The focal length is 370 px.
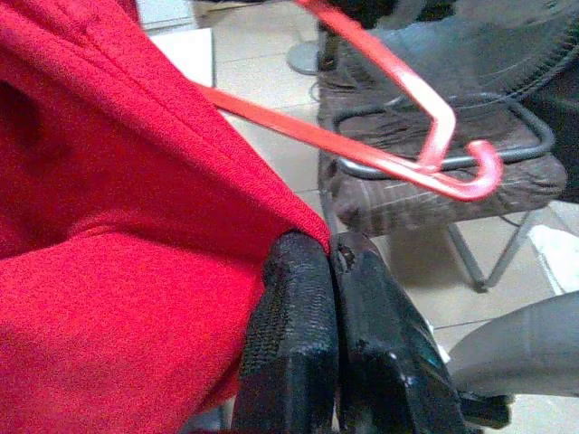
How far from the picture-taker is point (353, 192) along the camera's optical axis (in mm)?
687

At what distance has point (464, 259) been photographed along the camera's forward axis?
0.960 m

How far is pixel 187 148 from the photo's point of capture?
78mm

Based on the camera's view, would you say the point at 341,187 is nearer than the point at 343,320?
No

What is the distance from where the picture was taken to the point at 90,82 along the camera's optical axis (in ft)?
0.243

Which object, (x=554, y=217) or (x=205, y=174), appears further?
(x=554, y=217)

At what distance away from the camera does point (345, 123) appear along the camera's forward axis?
0.814 meters

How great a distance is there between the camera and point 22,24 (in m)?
0.073

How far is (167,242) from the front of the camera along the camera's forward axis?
0.106 meters

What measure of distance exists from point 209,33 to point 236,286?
489 millimetres

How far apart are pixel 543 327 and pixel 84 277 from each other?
45.0 cm

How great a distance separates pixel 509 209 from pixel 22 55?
0.776 m

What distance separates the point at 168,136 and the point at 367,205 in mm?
617

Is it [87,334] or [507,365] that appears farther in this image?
[507,365]

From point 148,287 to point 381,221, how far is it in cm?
63.2

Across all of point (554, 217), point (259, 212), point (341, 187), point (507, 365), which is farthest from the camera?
point (554, 217)

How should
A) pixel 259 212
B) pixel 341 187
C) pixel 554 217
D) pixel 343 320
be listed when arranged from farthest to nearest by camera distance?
pixel 554 217 > pixel 341 187 > pixel 259 212 > pixel 343 320

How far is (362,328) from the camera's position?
6.2 cm

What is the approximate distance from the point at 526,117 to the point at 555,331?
52.7 centimetres

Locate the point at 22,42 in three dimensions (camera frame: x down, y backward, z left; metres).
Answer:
(-0.035, -0.073, 0.053)

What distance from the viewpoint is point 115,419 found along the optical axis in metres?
0.081

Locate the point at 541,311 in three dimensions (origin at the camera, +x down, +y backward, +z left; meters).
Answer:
(0.104, -0.402, -0.279)

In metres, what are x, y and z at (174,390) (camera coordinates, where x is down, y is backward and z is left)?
(0.040, -0.085, 0.027)
